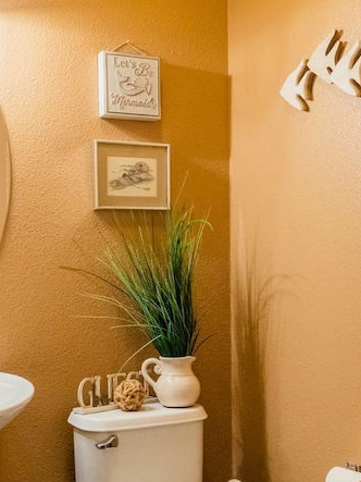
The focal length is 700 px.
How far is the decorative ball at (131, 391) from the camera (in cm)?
223.2
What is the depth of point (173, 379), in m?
2.29
